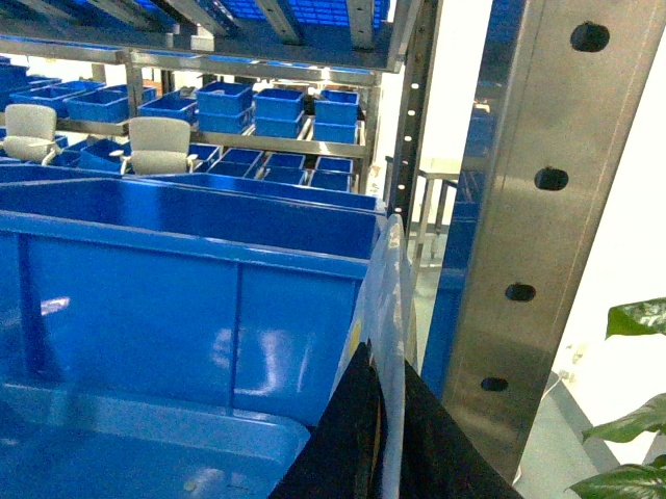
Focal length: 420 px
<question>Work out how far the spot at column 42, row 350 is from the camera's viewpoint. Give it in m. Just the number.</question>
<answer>0.385</answer>
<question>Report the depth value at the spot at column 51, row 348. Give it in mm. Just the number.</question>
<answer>384</answer>
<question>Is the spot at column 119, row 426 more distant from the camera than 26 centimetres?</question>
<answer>Yes</answer>
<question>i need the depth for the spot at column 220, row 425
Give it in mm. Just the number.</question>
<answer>370</answer>
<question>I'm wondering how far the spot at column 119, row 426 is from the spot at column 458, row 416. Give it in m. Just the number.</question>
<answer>0.319</answer>
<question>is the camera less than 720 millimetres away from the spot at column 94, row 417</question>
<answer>Yes</answer>
